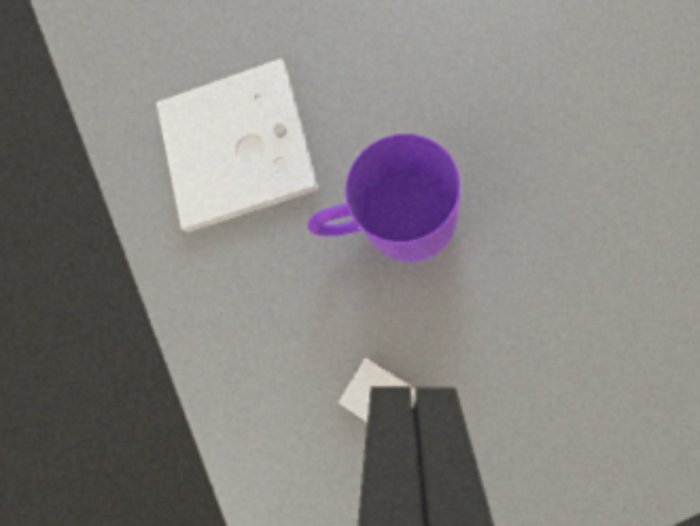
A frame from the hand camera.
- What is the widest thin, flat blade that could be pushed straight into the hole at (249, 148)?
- 27 millimeters
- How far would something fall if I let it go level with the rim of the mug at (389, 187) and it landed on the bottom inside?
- 70 millimeters
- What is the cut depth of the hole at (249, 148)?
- 5 millimeters
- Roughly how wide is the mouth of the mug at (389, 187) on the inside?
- 78 millimeters
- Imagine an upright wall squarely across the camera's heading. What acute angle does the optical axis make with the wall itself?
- 16 deg
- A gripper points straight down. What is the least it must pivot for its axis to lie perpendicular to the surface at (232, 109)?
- 0 deg
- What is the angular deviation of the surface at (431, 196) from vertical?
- 89 deg
